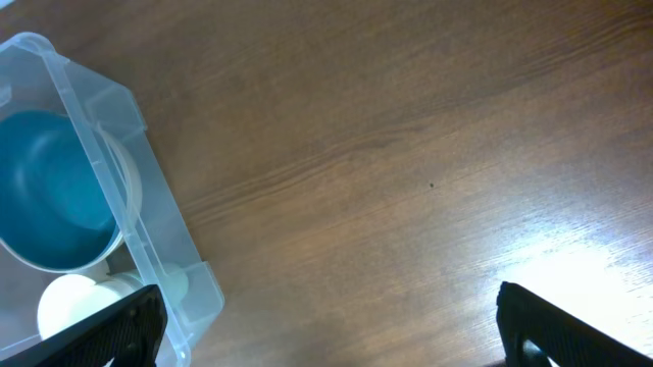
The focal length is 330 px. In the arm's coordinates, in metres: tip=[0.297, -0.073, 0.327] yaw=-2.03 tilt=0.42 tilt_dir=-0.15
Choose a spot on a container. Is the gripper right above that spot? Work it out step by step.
Container: pixel (94, 93)
Going straight down, the gripper lands at: (359, 203)
Gap right in the picture ≈ -0.307 m
Gap up in the picture ≈ 0.129 m
Picture right, in the arm's axes = (cos(yaw), sin(yaw)) = (cos(-2.03), sin(-2.03)) = (-0.443, -0.896)
Picture up, in the arm's axes = (-sin(yaw), cos(yaw)) = (0.896, -0.443)
Move = gap right * picture right + gap up * picture up = -0.307 * (-0.443, -0.896) + 0.129 * (0.896, -0.443) = (0.252, 0.218) m
Goal = tip + move = (0.297, -0.073) + (0.252, 0.218) = (0.549, 0.145) m
Distance to move = sqrt(0.252^2 + 0.218^2) = 0.333 m
Lined up (within 0.02 m)? 0.333 >= 0.02, so no
